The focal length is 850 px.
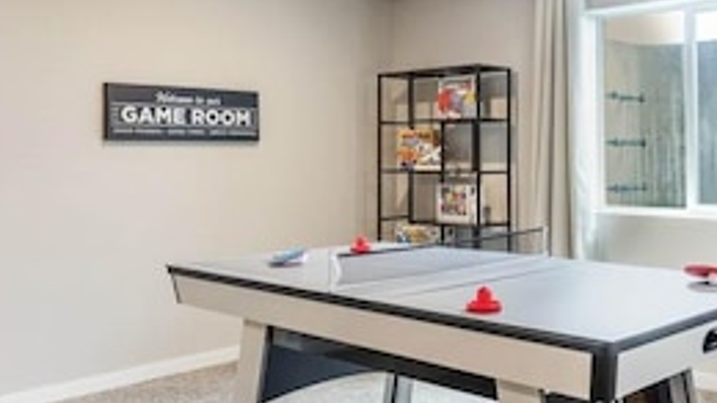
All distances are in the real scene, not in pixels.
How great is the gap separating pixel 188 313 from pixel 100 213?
2.52 feet

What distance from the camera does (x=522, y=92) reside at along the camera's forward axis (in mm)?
4991

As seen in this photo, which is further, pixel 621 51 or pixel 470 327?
pixel 621 51

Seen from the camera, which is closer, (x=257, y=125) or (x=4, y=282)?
(x=4, y=282)

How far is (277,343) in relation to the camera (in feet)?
10.6

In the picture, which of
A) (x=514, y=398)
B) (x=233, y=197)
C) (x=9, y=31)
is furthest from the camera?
(x=233, y=197)

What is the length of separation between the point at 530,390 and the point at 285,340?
4.18 ft

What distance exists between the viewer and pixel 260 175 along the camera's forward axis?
5.35 meters

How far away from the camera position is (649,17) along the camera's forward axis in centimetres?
456

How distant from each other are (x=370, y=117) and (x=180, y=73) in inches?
54.3

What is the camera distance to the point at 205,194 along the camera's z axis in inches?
202

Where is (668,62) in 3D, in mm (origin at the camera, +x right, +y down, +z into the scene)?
(1720, -775, 4488)

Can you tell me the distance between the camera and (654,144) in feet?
15.0

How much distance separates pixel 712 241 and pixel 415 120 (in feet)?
7.36

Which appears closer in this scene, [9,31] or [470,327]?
[470,327]

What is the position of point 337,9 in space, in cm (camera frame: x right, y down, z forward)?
(-10, -125, 565)

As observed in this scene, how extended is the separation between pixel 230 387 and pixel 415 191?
6.09ft

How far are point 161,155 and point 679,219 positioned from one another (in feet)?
9.37

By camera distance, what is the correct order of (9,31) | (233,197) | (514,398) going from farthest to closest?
(233,197)
(9,31)
(514,398)

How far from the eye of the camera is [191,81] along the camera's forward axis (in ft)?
16.5

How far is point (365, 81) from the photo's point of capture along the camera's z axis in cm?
581

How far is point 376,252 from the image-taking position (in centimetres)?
358

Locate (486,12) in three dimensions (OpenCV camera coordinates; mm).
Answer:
(809, -1168, 5206)
